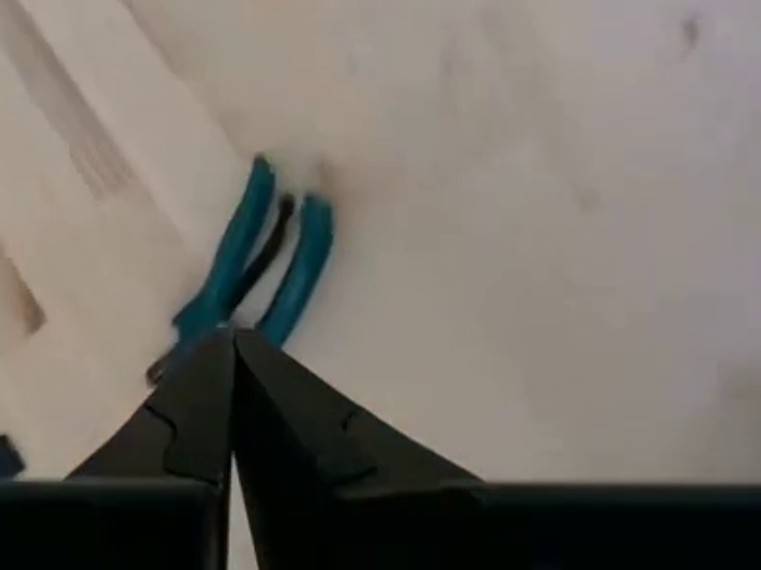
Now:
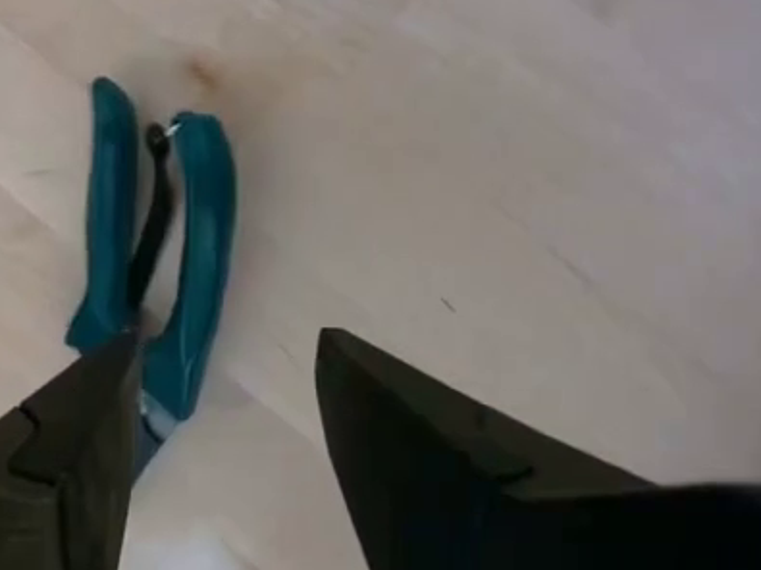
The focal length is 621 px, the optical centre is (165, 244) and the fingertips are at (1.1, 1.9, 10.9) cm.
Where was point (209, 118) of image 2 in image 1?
[326, 202]
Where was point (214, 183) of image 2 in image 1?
[316, 248]
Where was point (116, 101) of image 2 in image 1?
[267, 171]
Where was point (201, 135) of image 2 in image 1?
[317, 216]
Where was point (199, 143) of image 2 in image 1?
[314, 220]
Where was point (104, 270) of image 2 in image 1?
[219, 281]
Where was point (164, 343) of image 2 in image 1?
[251, 337]
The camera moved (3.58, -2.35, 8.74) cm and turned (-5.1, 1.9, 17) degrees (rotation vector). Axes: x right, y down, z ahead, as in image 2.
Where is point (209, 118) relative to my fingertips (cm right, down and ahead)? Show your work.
In image 1: (326, 202)
Lens distortion: small
With the camera's turn undone = (326, 202) rotated by (5.1, -1.9, -17) degrees = (279, 105)
Parallax in x = 279 - 209 = 70 px
Pixels from centre = 279 - 165 = 114 px
Depth = (focal length · move right - pixels from centre · move ahead) / parallax = (621 · 3.58 - 114 · 8.74) / 70 = (2223.18 - 996.36) / 70 = 1226.82 / 70 = 17.5 cm
Right of the camera = (x - centre x) · depth / focal length = (209 - 165) · 17.5 / 621 = 1.2 cm
Down from the camera = (y - centre y) · depth / focal length = (118 - 244) · 17.5 / 621 = -3.6 cm
From the fingertips = (right, down, depth) - fingertips = (1.2, -3.6, 17.5) - (1.1, 1.9, 10.9) = (0.1, -5.5, 6.6) cm
If I closed now, would that point be between the fingertips? no
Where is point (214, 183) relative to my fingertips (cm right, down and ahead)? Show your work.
In image 1: (316, 248)
Lens distortion: small
With the camera's turn undone = (316, 248) rotated by (5.1, -1.9, -17) degrees = (282, 152)
Parallax in x = 282 - 214 = 68 px
Pixels from centre = 282 - 165 = 117 px
Depth = (focal length · move right - pixels from centre · move ahead) / parallax = (621 · 3.58 - 117 · 8.74) / 68 = (2223.18 - 1022.58) / 68 = 1200.6 / 68 = 17.7 cm
Right of the camera = (x - centre x) · depth / focal length = (214 - 165) · 17.7 / 621 = 1.4 cm
Down from the camera = (y - centre y) · depth / focal length = (183 - 244) · 17.7 / 621 = -1.7 cm
From the fingertips = (right, down, depth) - fingertips = (1.4, -1.7, 17.7) - (1.1, 1.9, 10.9) = (0.3, -3.6, 6.8) cm
If I closed now, would that point be between the fingertips? no
